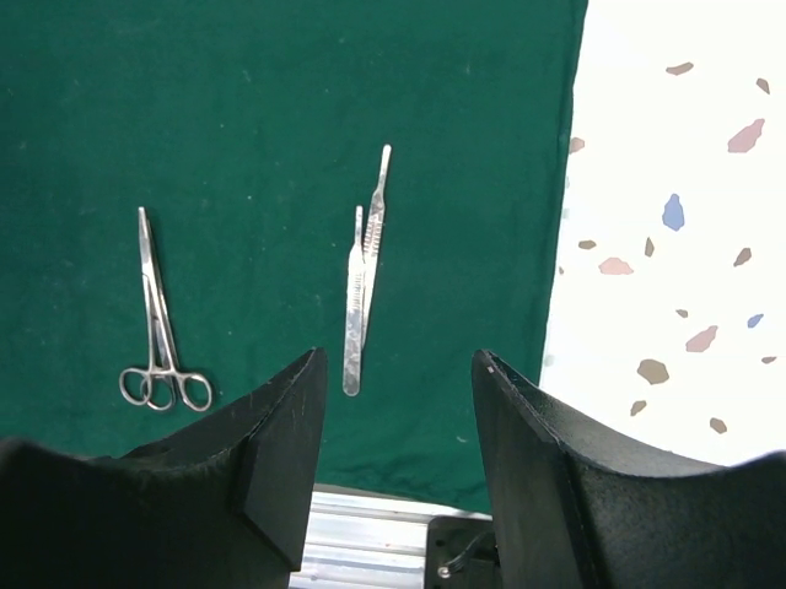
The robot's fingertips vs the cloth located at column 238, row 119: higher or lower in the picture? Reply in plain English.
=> In the picture, the robot's fingertips appear lower than the cloth located at column 238, row 119.
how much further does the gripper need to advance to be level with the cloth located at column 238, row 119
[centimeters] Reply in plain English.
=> For the fingertips to be even with the cloth located at column 238, row 119, the arm must advance 18.5 centimeters.
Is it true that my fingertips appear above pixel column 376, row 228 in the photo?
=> No.
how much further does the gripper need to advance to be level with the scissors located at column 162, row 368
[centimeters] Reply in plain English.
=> For the fingertips to be even with the scissors located at column 162, row 368, the arm must advance 9.6 centimeters.
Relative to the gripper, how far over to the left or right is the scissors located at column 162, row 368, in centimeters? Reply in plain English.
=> The TCP must translate sideways to align with the scissors located at column 162, row 368, by 16.5 centimeters left.
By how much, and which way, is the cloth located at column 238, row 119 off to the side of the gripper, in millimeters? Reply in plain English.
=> The sideways correction needed to align the end effector with the cloth located at column 238, row 119 is 97 millimeters left.
